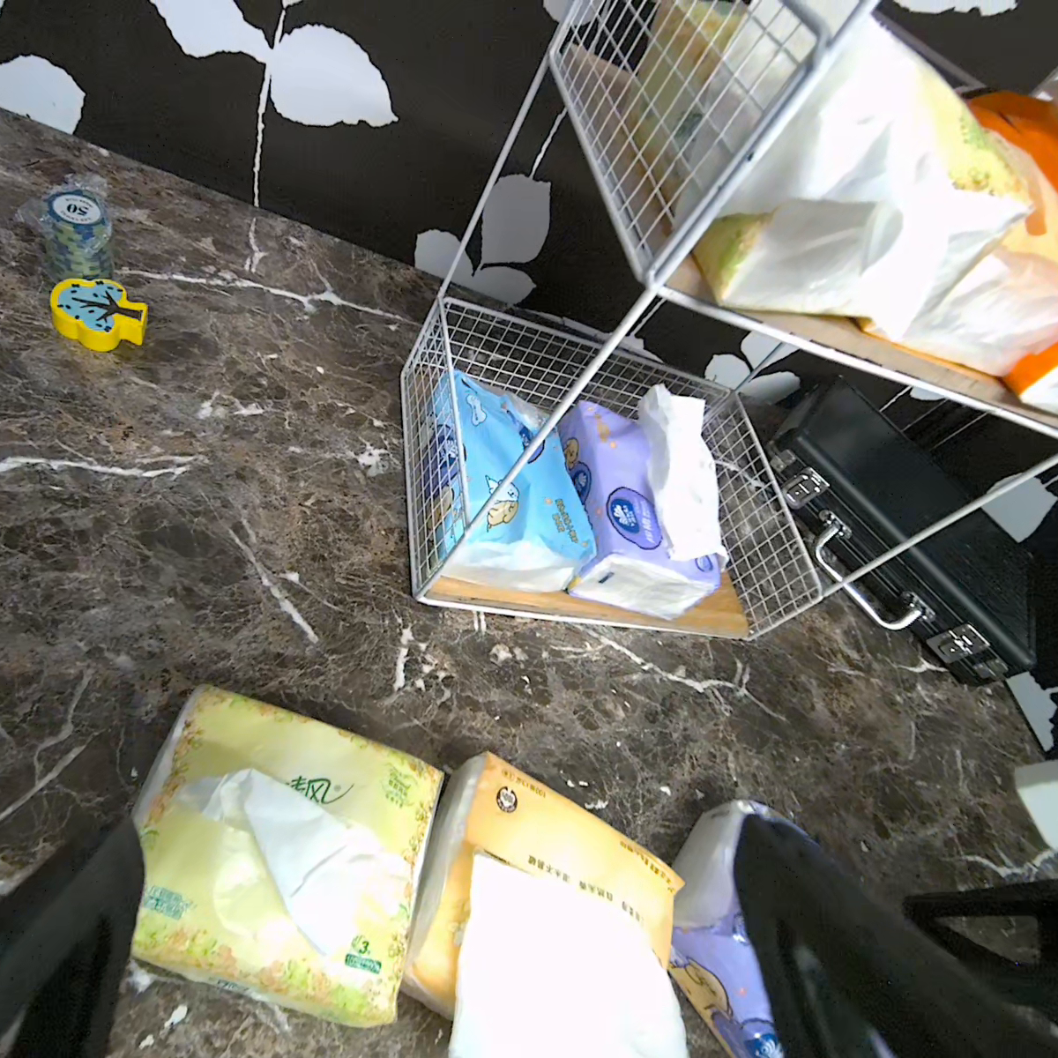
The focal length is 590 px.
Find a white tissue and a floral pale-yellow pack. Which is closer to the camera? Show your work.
White tissue: pixel (673, 416), depth ≈ 43.0 cm
Floral pale-yellow pack: pixel (214, 927), depth ≈ 21.8 cm
Compare the depths: 21.8 < 43.0
Closer to the camera: floral pale-yellow pack
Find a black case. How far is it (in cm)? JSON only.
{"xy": [867, 490], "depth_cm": 59.8}
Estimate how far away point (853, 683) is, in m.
0.53
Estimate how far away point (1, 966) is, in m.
0.07
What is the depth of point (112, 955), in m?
0.09
